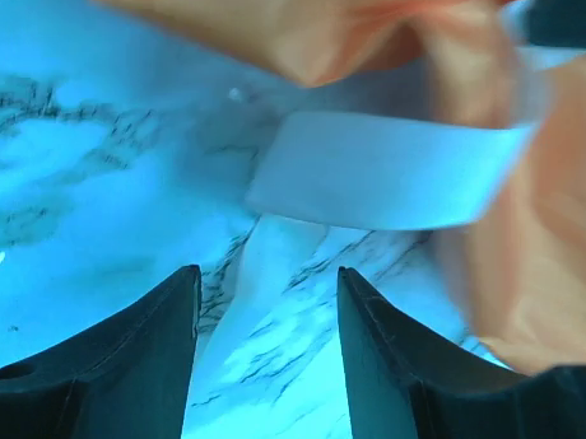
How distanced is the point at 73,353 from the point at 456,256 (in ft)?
0.507

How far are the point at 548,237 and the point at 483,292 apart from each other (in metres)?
0.030

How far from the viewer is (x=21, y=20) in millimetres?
120

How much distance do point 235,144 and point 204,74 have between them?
0.024m

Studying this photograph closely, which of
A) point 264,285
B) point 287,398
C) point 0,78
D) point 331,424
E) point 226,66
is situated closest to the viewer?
point 0,78

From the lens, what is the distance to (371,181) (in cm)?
12.5

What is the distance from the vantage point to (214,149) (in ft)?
0.517

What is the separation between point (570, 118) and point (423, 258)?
0.096m

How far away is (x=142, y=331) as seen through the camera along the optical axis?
0.311 ft

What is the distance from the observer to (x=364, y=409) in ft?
0.330

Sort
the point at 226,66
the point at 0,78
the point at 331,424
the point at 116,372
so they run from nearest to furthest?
the point at 116,372 < the point at 0,78 < the point at 226,66 < the point at 331,424

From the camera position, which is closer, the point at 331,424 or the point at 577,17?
the point at 577,17

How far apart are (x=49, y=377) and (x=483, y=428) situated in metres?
0.058

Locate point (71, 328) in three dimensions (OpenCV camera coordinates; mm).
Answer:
(-71, 35, 159)

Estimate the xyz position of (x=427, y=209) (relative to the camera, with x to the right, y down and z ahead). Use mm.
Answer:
(34, -3, 127)

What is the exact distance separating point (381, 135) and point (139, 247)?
0.279ft

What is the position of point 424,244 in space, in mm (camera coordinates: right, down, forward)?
(59, 11, 222)

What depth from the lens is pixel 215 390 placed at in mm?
198

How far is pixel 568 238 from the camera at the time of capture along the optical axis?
16.9 cm

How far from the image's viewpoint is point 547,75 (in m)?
0.137

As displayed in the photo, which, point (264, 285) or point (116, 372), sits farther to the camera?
point (264, 285)

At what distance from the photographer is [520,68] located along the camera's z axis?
131mm

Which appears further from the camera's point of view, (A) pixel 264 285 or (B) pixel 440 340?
(A) pixel 264 285
